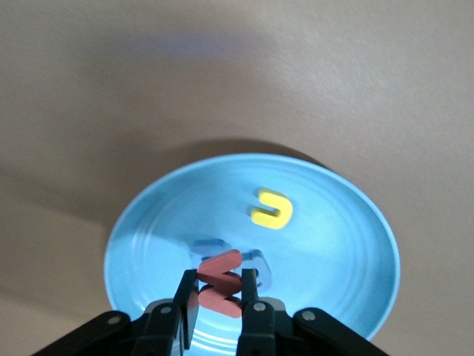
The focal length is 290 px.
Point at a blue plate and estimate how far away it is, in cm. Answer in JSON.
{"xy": [331, 259], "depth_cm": 20.7}
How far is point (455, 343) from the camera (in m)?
0.242
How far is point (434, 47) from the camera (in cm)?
15.6
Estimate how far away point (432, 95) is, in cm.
16.6
